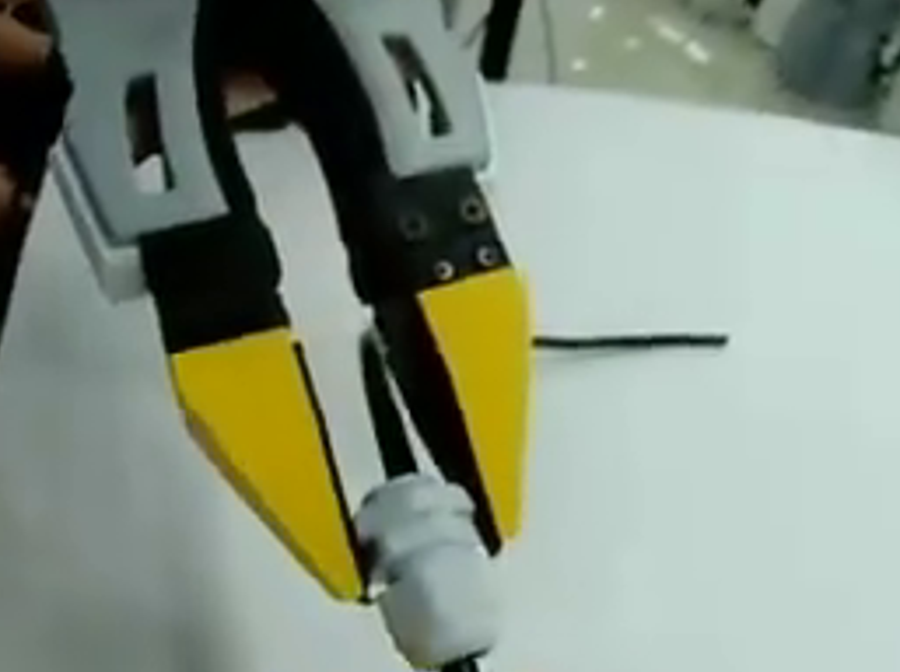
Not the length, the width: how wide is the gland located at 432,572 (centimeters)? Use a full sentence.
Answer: The gland located at 432,572 is approximately 2.0 cm in width.
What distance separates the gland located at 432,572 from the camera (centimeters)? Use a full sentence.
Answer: The z-distance from the camera to the gland located at 432,572 is 11.3 cm.
